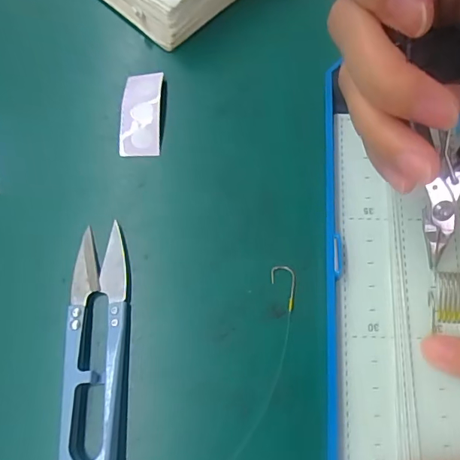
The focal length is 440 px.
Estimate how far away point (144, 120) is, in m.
0.207
